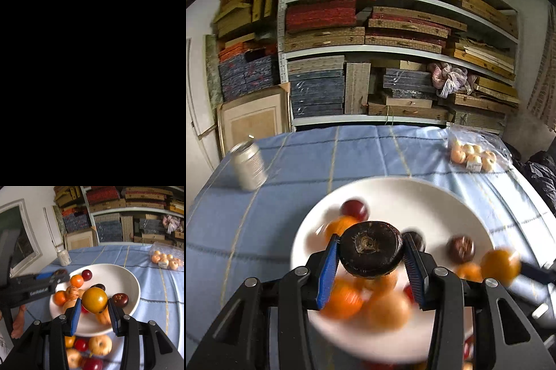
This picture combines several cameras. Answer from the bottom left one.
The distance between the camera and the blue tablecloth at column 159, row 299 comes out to eighteen centimetres.
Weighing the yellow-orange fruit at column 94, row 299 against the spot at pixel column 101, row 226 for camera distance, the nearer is the yellow-orange fruit at column 94, row 299.
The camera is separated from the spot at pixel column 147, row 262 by thirty-three centimetres.
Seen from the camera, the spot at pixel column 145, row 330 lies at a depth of six centimetres.
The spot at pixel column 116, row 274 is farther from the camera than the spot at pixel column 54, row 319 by twenty-one centimetres.
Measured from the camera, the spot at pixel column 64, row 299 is twenty-three centimetres away.
